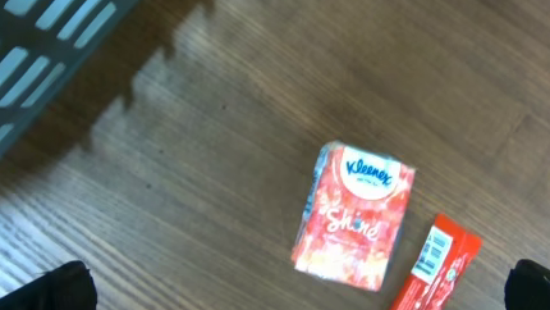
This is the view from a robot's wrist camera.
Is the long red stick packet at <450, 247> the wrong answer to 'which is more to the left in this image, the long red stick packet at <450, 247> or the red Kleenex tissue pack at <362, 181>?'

yes

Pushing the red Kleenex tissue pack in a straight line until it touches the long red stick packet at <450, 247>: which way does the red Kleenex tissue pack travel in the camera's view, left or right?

right

